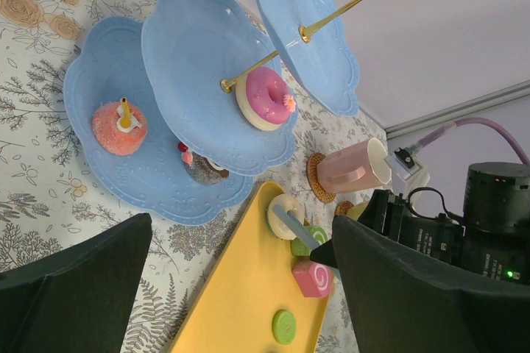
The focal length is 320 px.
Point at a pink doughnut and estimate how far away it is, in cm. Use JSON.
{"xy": [267, 98], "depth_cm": 32.3}
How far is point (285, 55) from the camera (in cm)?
20.5
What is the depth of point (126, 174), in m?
0.335
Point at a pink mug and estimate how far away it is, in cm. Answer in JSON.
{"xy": [349, 168], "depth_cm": 52.6}
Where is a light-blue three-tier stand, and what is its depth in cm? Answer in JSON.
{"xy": [191, 66], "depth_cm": 29.9}
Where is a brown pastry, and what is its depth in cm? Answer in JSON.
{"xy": [202, 168], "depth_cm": 37.6}
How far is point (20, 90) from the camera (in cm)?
28.8
